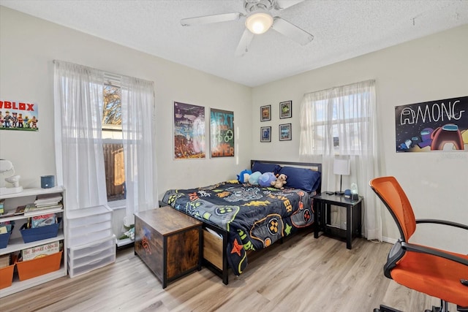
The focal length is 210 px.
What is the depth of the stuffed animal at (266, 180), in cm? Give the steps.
Edges: (258, 179), (276, 179)
True size ~ 30.6 cm
Apparent size = 276 - 258 = 18 px
Distance from the camera = focal length * true size / apparent size = 210 * 30.6 / 18 = 357.0 cm
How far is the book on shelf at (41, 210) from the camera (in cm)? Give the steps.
Edges: (24, 212), (63, 207)
True size ~ 38.1 cm
Apparent size = sqrt((63 - 24)**2 + (212 - 207)**2) = 39 px
Distance from the camera = focal length * true size / apparent size = 210 * 38.1 / 39 = 205.2 cm
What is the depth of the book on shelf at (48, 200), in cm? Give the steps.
Edges: (34, 201), (62, 198)
True size ~ 28.1 cm
Apparent size = sqrt((62 - 34)**2 + (201 - 198)**2) = 28 px
Distance from the camera = focal length * true size / apparent size = 210 * 28.1 / 28 = 210.8 cm
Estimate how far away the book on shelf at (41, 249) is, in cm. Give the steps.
Edges: (21, 256), (60, 245)
True size ~ 39.2 cm
Apparent size = sqrt((60 - 21)**2 + (256 - 245)**2) = 41 px
Distance from the camera = focal length * true size / apparent size = 210 * 39.2 / 41 = 200.8 cm
